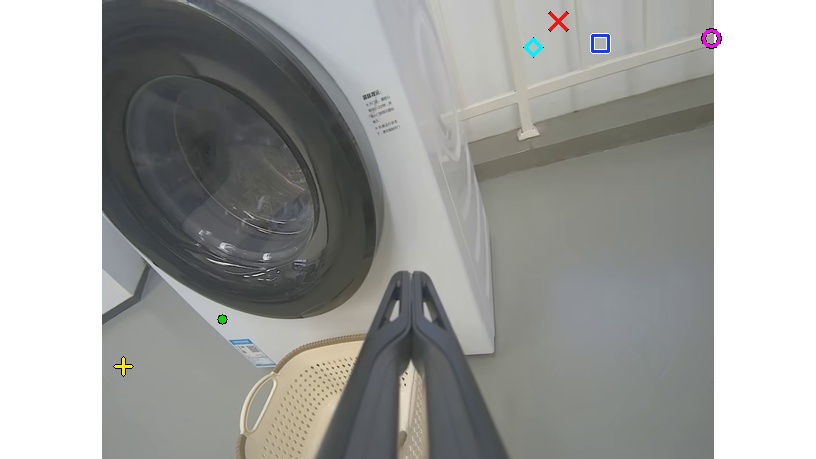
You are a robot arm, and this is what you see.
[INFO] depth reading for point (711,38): 0.900 m.
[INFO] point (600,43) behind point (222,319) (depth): 0.333 m.
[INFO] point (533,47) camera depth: 1.011 m.
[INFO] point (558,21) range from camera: 0.962 m.
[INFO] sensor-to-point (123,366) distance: 1.042 m.
